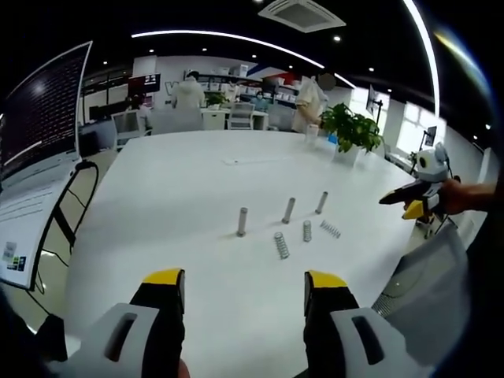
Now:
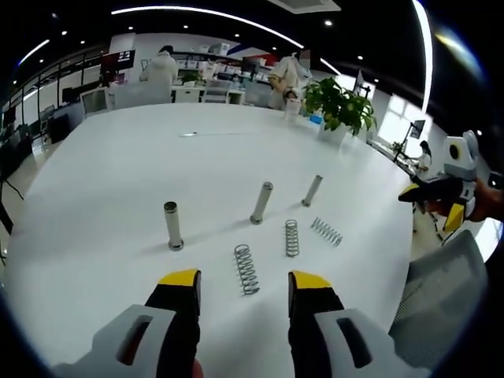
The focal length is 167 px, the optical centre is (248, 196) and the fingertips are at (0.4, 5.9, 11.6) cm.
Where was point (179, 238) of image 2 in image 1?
[243, 229]
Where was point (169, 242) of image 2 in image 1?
[237, 231]
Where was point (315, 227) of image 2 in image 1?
[323, 226]
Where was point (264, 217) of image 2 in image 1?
[291, 219]
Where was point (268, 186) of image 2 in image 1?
[293, 200]
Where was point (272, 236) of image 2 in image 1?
[295, 231]
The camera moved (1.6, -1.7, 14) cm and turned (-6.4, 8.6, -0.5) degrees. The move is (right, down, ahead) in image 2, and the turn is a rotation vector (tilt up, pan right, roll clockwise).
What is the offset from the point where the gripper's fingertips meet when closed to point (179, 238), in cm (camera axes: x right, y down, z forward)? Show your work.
In image 1: (243, 229)
Lens distortion: too large to triangulate
Depth by eye ~ 15.2 cm
Right of the camera ~ -6.8 cm
Down from the camera ~ 4.2 cm
Offset = (right, down, depth) - fingertips = (-6.8, 4.2, 15.2) - (0.4, 5.9, 11.6) = (-7.2, -1.7, 3.6) cm
Between the fingers? no
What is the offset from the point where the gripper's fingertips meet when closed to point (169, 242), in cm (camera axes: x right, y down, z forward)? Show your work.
In image 1: (237, 231)
Lens distortion: too large to triangulate
Depth by eye ~ 15.7 cm
Right of the camera ~ -8.3 cm
Down from the camera ~ 4.8 cm
Offset = (right, down, depth) - fingertips = (-8.3, 4.8, 15.7) - (0.4, 5.9, 11.6) = (-8.7, -1.1, 4.1) cm
Between the fingers? no
